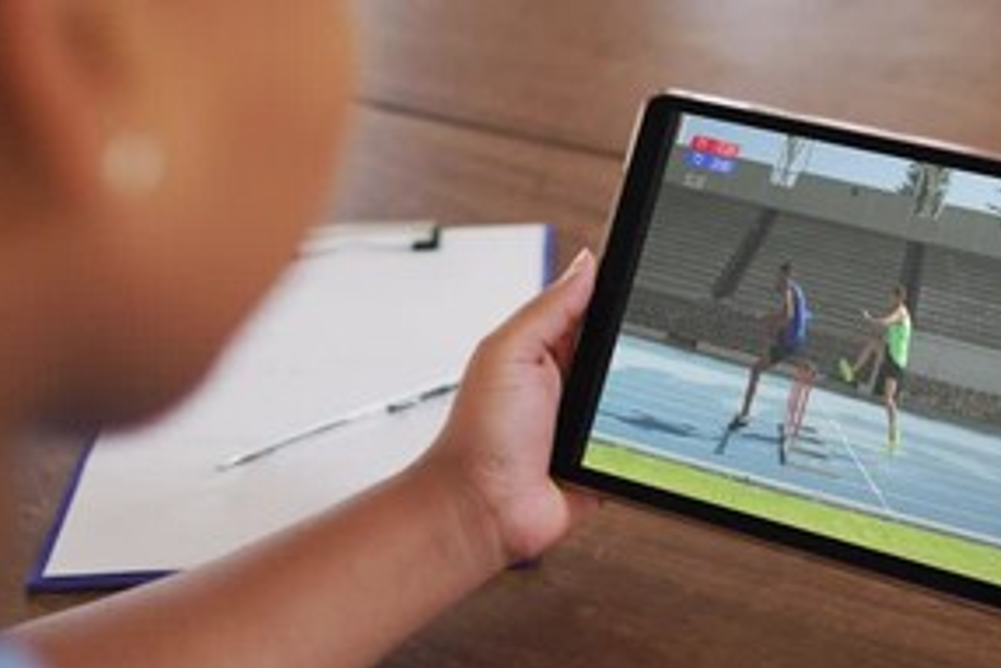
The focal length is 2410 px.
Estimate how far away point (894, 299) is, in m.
1.063
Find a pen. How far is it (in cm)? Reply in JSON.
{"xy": [341, 421], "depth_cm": 118.0}
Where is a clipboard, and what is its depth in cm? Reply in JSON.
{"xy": [295, 386], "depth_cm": 120.6}
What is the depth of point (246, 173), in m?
0.787
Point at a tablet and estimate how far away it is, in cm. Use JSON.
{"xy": [869, 344], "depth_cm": 106.2}
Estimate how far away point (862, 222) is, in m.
1.074
